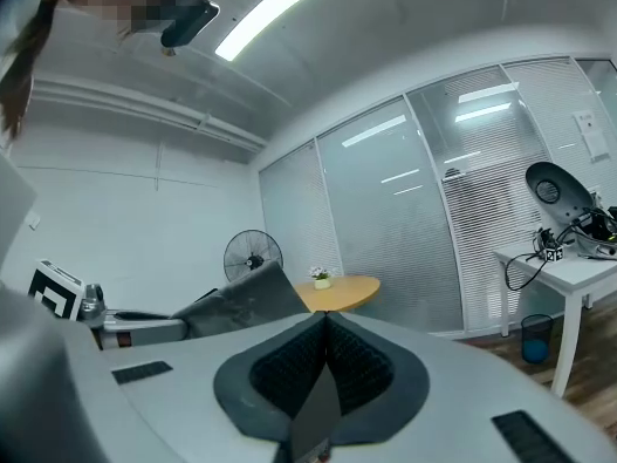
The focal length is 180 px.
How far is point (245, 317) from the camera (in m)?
0.203
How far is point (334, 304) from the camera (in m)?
0.921
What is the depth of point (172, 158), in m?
1.671
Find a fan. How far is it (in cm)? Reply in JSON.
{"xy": [251, 247], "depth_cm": 206.2}
